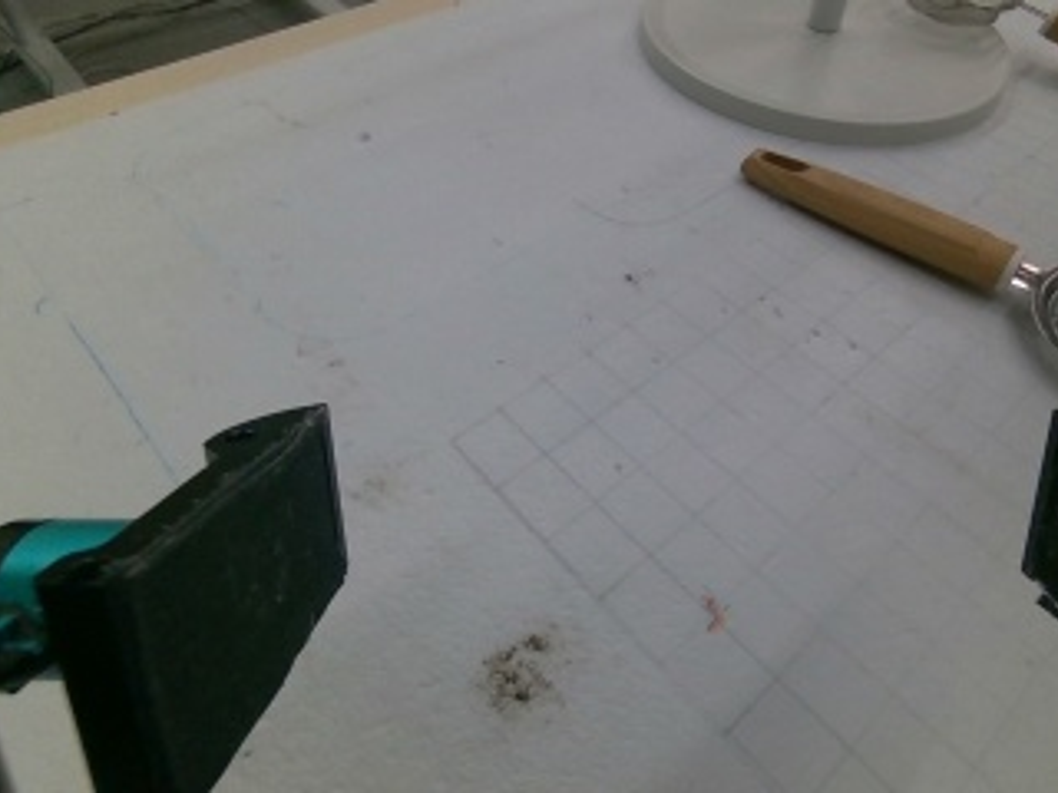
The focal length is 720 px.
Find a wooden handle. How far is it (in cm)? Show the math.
Location: (943, 242)
Edges: (751, 155), (1004, 270)
Apparent size = √((1004 − 751)² + (270 − 155)²) = 278 px
Real size ≈ 11.5 cm
Distance = focal length × real size ÷ apparent size = 720 × 11.5 ÷ 278 = 29.8 cm
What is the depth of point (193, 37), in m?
1.616
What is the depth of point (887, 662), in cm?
19.3
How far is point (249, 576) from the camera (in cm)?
7.0
